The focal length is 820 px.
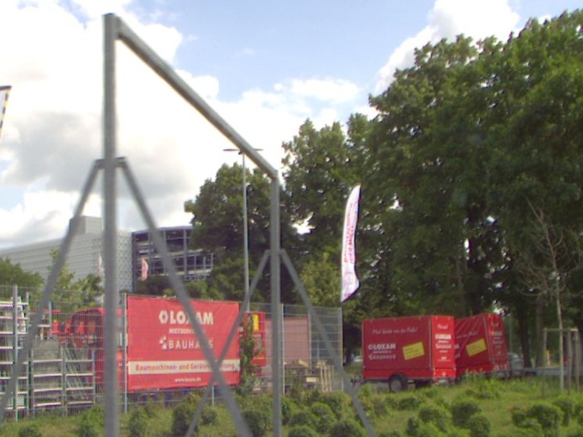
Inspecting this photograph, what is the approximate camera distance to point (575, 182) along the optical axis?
31.0m

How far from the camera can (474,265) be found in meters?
60.7

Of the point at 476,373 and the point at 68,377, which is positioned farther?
the point at 476,373

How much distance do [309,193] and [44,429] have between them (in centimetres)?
6436

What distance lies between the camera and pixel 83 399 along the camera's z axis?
48.6ft

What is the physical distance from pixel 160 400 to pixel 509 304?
1792 inches

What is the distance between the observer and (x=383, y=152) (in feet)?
189

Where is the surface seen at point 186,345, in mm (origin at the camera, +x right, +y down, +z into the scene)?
(-2143, 2481, 16603)

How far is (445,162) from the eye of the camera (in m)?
55.3

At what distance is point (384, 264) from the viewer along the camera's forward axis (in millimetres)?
77257

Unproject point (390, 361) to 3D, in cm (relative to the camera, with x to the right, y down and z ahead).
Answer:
(314, 444, 2721)

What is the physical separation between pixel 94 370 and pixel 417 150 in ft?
157

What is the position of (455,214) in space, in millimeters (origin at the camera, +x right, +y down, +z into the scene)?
(10059, -91, 54555)

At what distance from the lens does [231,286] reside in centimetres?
6684

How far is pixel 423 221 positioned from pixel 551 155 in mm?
25331

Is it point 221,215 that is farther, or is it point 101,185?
point 221,215

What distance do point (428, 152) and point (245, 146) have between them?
48774 mm

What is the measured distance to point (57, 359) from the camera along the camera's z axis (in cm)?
1401

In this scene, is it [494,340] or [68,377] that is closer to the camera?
[68,377]

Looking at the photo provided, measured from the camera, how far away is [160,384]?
15.9 metres

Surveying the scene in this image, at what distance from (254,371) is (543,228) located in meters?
14.7

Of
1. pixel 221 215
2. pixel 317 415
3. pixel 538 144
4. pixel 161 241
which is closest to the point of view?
pixel 161 241

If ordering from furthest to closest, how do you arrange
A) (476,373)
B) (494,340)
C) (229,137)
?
(494,340), (476,373), (229,137)
